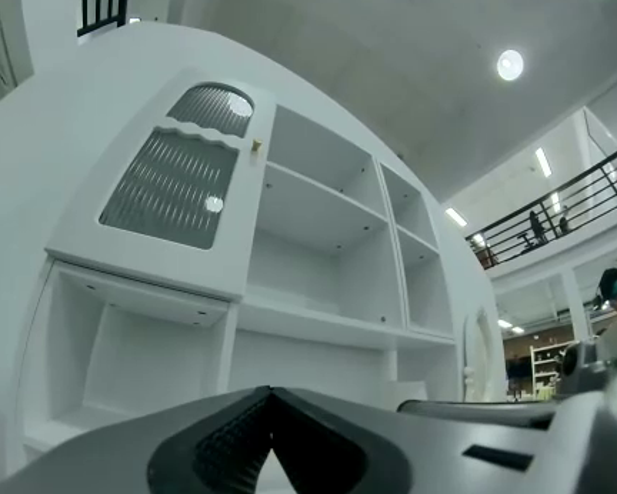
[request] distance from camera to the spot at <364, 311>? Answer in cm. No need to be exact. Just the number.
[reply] 59
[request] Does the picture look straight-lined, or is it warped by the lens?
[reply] Warped, like a fisheye view
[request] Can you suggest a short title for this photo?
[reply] White cabinet seen from below
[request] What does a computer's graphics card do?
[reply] It processes and produces the images shown on the screen.
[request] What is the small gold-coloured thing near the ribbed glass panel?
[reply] It is a small knob for opening the cabinet.
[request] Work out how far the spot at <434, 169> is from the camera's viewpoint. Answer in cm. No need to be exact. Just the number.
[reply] 409
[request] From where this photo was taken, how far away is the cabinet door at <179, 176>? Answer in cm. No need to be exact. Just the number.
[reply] 33
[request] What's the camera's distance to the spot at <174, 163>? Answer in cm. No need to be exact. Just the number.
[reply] 34
